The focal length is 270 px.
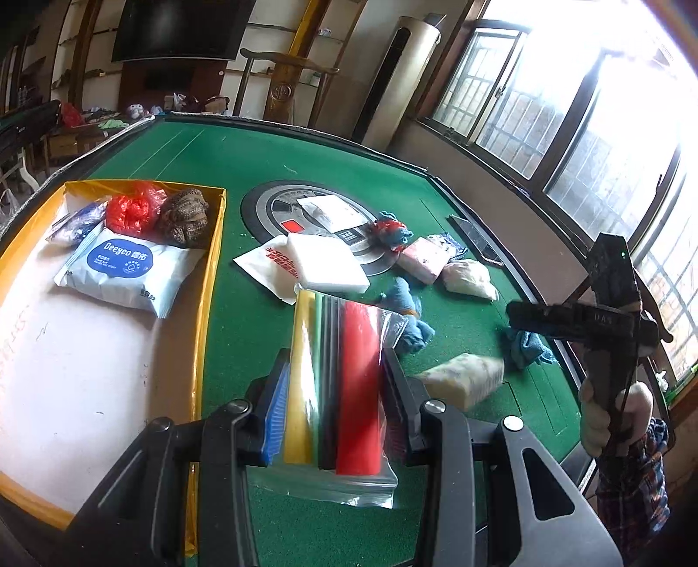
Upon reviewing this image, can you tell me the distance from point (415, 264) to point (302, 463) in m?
0.285

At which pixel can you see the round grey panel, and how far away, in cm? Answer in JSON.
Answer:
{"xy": [271, 210], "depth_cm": 33.9}

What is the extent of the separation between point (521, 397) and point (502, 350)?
7.3 centimetres

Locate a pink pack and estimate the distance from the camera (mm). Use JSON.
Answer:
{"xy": [421, 257], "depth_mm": 337}

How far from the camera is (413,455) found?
0.062 m

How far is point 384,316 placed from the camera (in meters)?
0.127

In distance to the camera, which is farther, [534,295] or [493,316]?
[534,295]

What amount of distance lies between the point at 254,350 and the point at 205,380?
46 mm

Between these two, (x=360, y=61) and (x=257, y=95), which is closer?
(x=360, y=61)

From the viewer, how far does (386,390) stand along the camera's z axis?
0.094 metres

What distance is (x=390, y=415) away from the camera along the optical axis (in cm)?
8.4

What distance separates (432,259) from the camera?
34.6 centimetres

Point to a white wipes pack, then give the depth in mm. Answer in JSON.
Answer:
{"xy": [127, 271], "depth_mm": 167}

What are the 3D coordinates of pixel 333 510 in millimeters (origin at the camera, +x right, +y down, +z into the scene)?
(-2, 143, 129)

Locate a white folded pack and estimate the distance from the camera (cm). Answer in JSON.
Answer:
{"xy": [325, 266], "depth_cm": 25.8}

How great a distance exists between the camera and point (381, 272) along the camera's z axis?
1.069ft

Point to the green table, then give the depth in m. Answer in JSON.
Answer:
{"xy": [244, 166], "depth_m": 0.415}

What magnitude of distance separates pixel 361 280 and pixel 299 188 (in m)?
0.227

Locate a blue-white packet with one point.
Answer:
(76, 223)

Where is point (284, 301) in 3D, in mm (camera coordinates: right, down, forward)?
(-46, 12, 238)

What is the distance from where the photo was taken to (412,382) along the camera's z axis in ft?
0.294

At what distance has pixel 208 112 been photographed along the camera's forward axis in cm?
169.3

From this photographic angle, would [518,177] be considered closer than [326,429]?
No
